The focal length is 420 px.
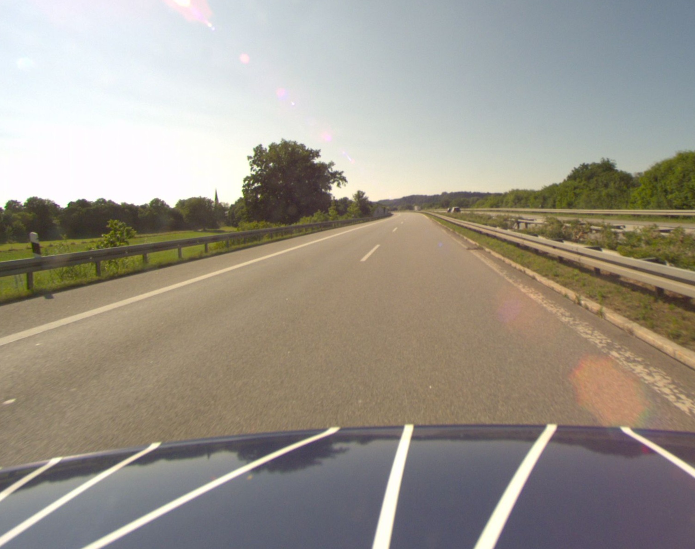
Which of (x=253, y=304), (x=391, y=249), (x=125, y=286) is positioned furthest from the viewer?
(x=391, y=249)

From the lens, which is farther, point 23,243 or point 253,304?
point 23,243

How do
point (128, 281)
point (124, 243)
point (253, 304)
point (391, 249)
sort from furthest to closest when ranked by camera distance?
point (124, 243)
point (391, 249)
point (128, 281)
point (253, 304)

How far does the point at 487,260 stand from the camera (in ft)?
40.9

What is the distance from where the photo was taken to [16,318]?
8286mm

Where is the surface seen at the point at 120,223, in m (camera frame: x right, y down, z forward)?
(-12.32, -2.99, 25.52)

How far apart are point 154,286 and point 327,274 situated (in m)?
4.09

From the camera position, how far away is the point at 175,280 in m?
11.8

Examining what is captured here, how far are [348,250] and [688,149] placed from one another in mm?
28138

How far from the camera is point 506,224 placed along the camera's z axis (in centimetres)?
1731

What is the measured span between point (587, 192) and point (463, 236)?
29.0m

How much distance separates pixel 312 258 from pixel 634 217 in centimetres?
2474

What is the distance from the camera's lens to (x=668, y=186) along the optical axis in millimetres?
27734

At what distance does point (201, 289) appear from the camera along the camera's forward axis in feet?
33.7

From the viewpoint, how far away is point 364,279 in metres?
10.6

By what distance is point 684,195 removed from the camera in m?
25.4

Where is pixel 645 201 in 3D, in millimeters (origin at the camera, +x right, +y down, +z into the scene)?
(23982, -5610, 30245)

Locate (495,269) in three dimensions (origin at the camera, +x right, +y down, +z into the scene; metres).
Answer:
(3.90, -0.11, 10.57)

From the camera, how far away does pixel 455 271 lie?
417 inches

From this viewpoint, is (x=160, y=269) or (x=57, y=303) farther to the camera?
(x=160, y=269)

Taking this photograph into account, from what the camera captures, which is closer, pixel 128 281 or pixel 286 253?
pixel 128 281

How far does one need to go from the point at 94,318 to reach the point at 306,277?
465cm

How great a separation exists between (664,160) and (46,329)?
37.0 meters
